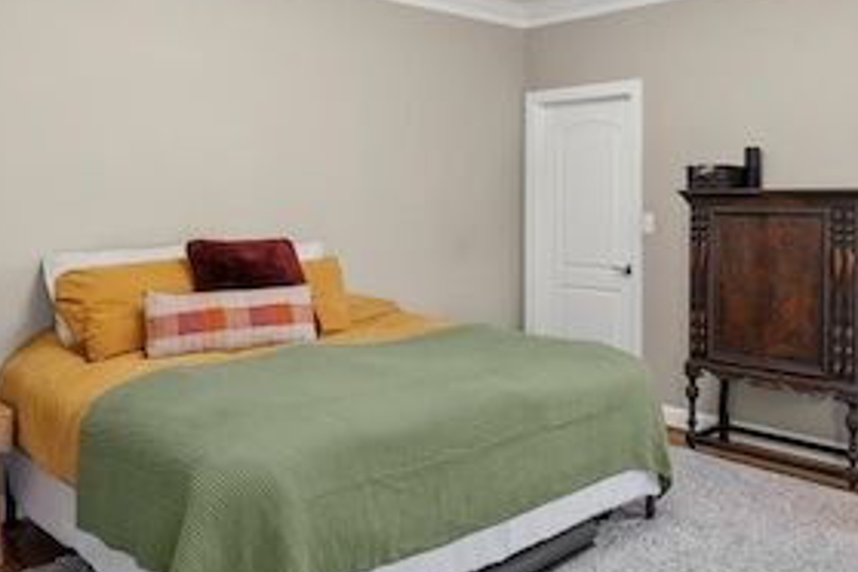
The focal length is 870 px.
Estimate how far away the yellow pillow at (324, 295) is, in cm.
414.1
